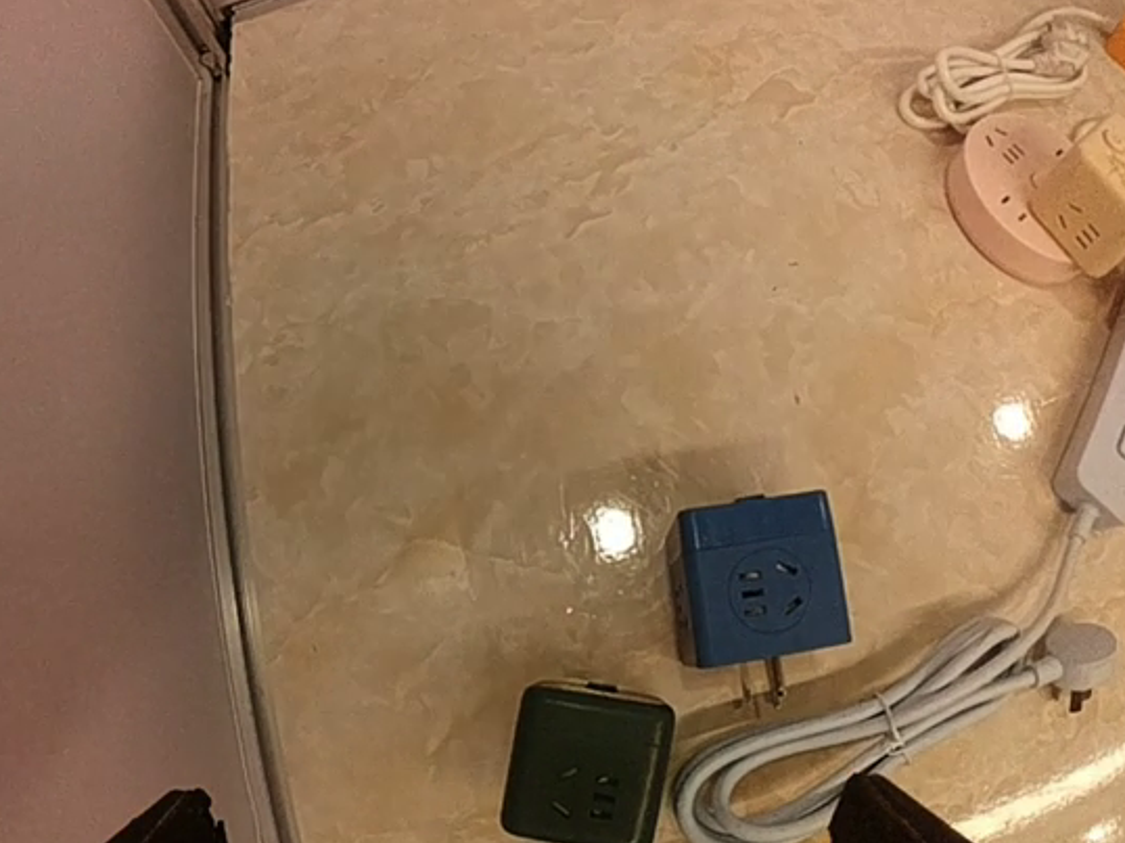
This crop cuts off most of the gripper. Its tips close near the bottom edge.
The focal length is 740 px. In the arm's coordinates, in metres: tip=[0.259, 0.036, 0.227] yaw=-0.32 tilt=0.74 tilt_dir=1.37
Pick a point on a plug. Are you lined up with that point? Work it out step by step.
Plug: at (584, 789)
Going straight down, the gripper lands at: (576, 735)
Offset right in the image ≈ 0.002 m
Offset up in the image ≈ -0.020 m
Image right, in the arm's axes = (cos(yaw), sin(yaw)) = (cos(-0.32), sin(-0.32)) = (0.949, -0.315)
Image up, in the arm's axes = (-sin(yaw), cos(yaw)) = (0.315, 0.949)
Move = offset right × image right + offset up × image up = 0.002 × (0.949, -0.315) + (-0.020) × (0.315, 0.949) = (-0.004, -0.020) m
Target = tip + move = (0.259, 0.036) + (-0.004, -0.020) = (0.255, 0.016) m
Length of the move = √((-0.004)² + (-0.020)²) = 0.02040 m
Lined up (within 0.02 m)? 0.02040 ≥ 0.02, so no
